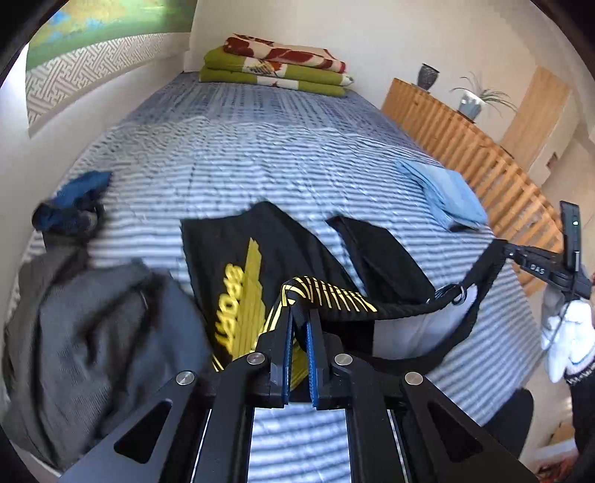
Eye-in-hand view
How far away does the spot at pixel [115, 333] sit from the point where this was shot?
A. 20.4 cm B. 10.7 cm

A.

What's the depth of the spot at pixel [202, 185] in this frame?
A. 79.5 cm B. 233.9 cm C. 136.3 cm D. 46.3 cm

D.

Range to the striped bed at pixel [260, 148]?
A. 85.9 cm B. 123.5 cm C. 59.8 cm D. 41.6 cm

C.

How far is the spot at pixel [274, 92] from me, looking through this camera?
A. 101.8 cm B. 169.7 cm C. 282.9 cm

A.

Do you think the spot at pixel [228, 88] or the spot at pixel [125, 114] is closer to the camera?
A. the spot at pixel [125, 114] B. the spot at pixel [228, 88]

A.

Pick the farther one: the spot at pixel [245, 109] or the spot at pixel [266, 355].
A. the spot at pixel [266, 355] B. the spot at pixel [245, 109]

B.

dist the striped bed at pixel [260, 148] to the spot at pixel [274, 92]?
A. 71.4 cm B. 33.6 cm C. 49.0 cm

A.

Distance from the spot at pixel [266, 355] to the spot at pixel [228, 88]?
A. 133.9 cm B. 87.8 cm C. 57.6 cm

A.

